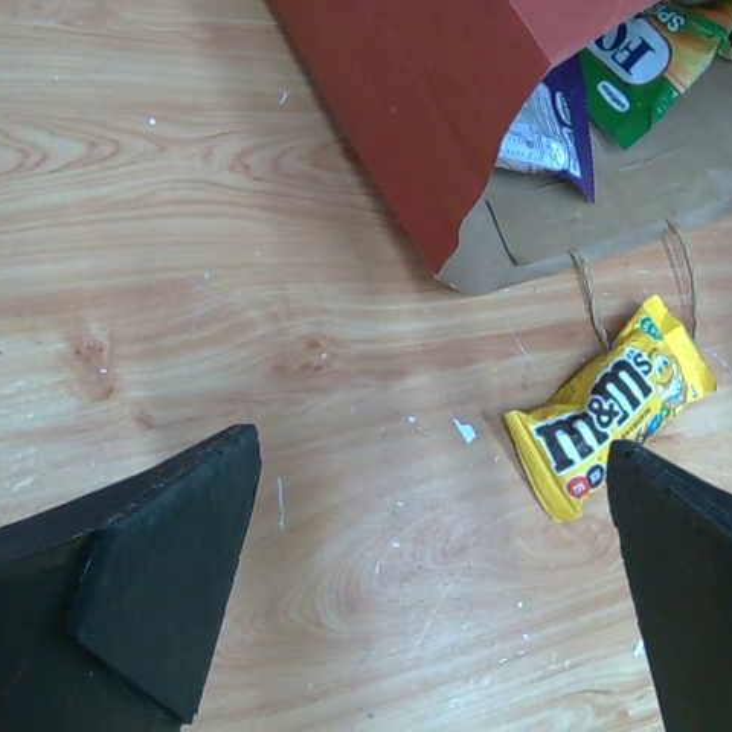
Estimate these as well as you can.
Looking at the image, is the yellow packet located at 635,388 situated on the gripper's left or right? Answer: Right.
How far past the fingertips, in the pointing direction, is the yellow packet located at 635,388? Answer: 4.2 in.
